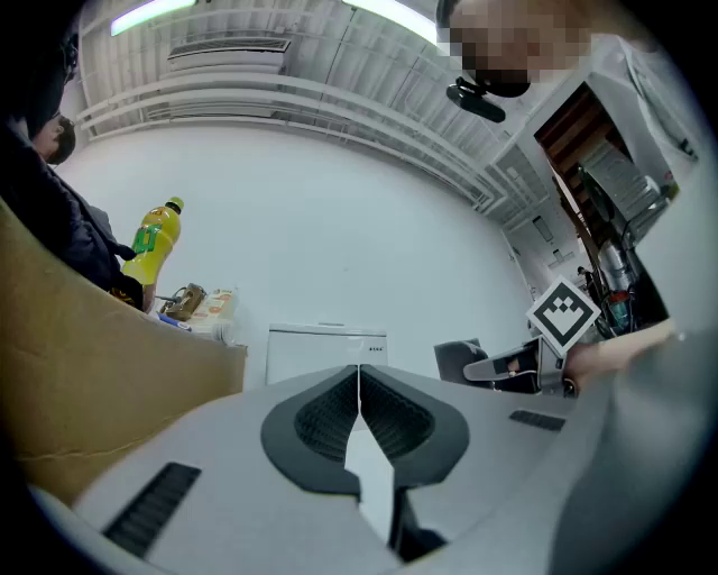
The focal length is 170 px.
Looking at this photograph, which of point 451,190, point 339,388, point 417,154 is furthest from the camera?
point 451,190

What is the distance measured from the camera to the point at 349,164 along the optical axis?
134.7 cm

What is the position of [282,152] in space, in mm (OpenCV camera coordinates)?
(-621, -1093, 1106)

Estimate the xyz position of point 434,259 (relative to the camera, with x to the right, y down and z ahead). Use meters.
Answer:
(0.562, -0.187, 1.172)

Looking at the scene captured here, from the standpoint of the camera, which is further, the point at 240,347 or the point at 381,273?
the point at 381,273

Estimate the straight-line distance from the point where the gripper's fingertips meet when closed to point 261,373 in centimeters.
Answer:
59.0

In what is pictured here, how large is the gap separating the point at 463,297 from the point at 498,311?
1.861 ft

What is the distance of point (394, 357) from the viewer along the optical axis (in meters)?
0.73

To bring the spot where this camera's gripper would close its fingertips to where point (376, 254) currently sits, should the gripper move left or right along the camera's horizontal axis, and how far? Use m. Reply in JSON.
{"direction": "right", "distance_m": 0.098}

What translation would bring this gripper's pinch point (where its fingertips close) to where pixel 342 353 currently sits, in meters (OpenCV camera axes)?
(-0.051, 0.135, 0.340)

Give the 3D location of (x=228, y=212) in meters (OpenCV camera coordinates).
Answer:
(-0.678, -0.381, 0.718)

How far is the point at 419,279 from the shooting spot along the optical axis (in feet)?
3.33

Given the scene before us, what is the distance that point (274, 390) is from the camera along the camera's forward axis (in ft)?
0.24

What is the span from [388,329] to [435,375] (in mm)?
362

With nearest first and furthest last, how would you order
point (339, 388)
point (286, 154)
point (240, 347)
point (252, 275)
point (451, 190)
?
1. point (339, 388)
2. point (240, 347)
3. point (252, 275)
4. point (286, 154)
5. point (451, 190)

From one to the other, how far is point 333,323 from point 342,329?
0.728 feet

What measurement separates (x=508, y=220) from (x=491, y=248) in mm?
1642

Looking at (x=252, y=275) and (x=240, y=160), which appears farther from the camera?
(x=240, y=160)

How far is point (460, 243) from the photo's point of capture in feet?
4.87

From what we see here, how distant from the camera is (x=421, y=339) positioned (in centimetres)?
82.9

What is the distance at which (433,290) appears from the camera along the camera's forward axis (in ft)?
3.36

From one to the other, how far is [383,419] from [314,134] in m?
2.19

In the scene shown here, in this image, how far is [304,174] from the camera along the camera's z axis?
106.1cm

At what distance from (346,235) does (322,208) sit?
24.0cm

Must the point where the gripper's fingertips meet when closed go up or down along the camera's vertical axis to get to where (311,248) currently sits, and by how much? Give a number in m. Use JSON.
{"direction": "up", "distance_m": 0.236}

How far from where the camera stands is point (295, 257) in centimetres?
76.1

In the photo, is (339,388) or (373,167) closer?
(339,388)
